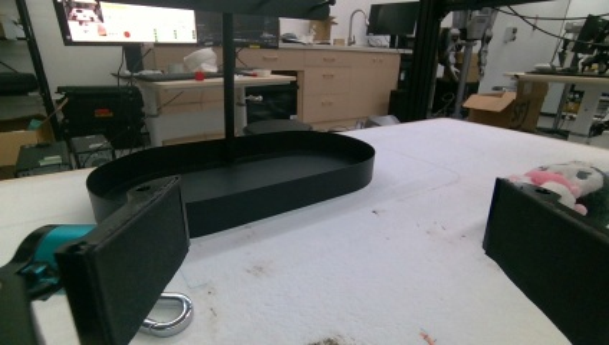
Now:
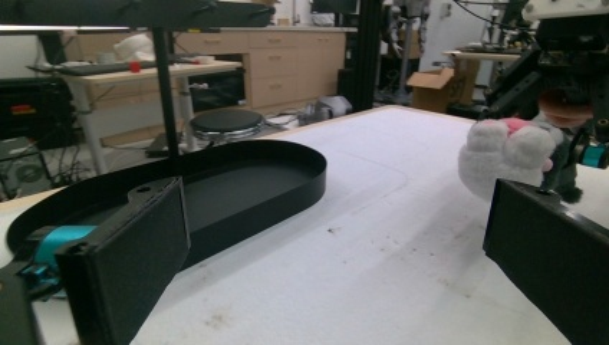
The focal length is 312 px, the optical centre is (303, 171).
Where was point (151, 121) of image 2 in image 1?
[208, 128]
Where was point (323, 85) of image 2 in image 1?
[375, 105]
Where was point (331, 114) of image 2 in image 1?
hidden
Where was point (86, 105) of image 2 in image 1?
[155, 109]
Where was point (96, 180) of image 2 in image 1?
[161, 150]
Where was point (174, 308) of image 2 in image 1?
[219, 255]
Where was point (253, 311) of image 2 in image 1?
[293, 267]
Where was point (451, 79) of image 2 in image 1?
[513, 102]
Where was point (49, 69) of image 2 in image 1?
[128, 76]
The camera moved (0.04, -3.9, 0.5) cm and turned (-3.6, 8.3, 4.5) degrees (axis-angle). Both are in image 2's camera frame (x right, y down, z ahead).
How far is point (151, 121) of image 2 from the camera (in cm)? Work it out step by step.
In image 1: (208, 128)
Lens distortion: small
Corrected for the turn = (208, 128) rotated by (3.6, -8.3, -4.5) degrees = (150, 115)
Disparity in y = 115 − 121 = -6 px, too small to triangulate
Depth ≈ 188.3 cm
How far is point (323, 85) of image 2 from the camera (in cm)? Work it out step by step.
In image 1: (375, 105)
Lens distortion: small
Corrected for the turn = (375, 105) rotated by (3.6, -8.3, -4.5) degrees = (323, 82)
Disparity in y = 82 − 85 = -3 px, too small to triangulate
Depth ≈ 364.6 cm
